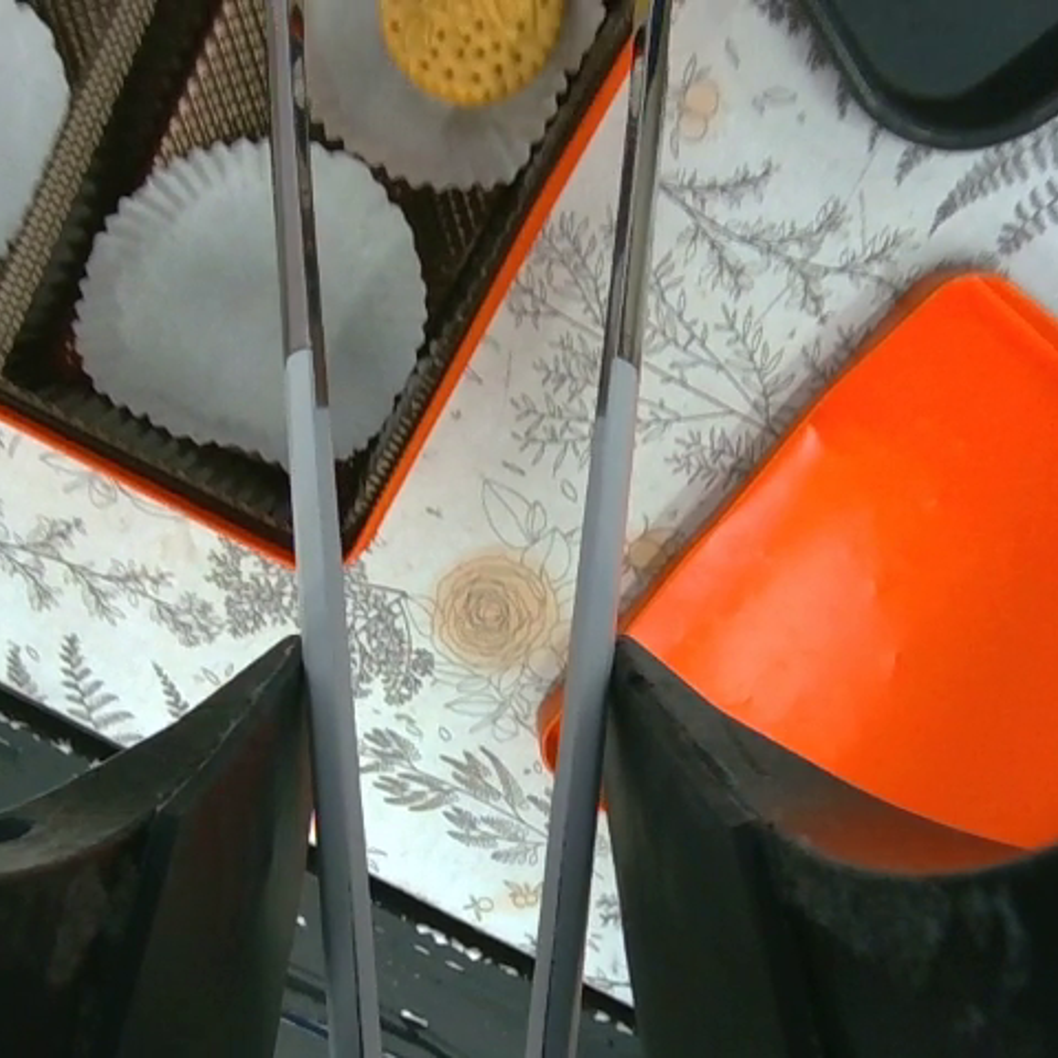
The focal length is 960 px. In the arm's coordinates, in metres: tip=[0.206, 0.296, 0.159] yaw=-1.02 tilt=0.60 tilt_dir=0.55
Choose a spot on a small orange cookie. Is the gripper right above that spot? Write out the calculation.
Small orange cookie: pixel (470, 45)
Going straight down, the gripper lands at: (464, 466)
Gap right in the picture ≈ 0.002 m
Gap up in the picture ≈ 0.115 m
Picture right, in the arm's axes = (cos(yaw), sin(yaw)) = (cos(-1.02), sin(-1.02)) = (0.523, -0.852)
Picture up, in the arm's axes = (-sin(yaw), cos(yaw)) = (0.852, 0.523)
Move = gap right · picture right + gap up · picture up = 0.002 · (0.523, -0.852) + 0.115 · (0.852, 0.523) = (0.099, 0.058) m
Target = tip + move = (0.206, 0.296) + (0.099, 0.058) = (0.305, 0.354) m
Distance to move = √(0.099² + 0.058²) = 0.115 m
Lined up (within 0.02 m)? 0.115 ≥ 0.02, so no
